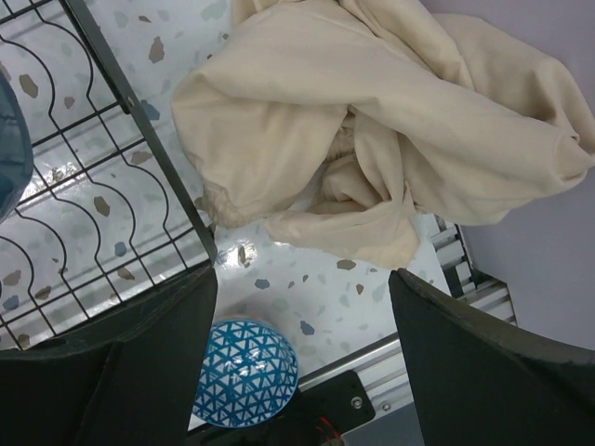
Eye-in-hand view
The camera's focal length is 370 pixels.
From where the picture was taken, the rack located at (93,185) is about 347 mm away.
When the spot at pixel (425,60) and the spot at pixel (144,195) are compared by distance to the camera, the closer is the spot at pixel (425,60).
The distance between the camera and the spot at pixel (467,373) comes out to 77 mm.
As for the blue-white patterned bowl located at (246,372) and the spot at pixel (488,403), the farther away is the blue-white patterned bowl located at (246,372).
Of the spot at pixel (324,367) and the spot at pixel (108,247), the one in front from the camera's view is the spot at pixel (108,247).
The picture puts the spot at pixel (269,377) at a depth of 392 mm.
